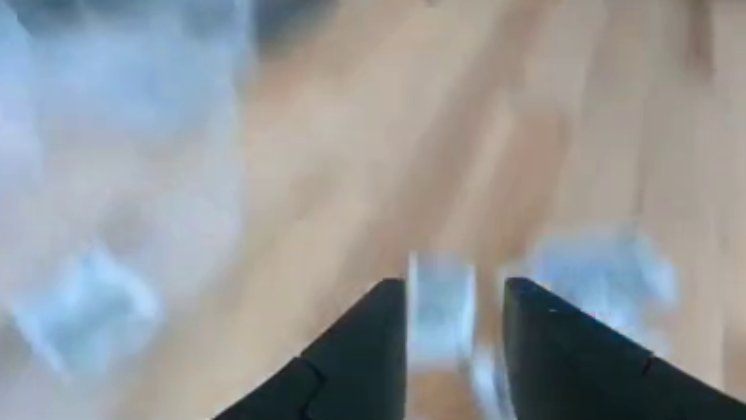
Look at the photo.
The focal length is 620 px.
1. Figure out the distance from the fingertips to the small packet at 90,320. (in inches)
7.9
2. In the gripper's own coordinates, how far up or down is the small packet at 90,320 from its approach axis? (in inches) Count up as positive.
-3.0
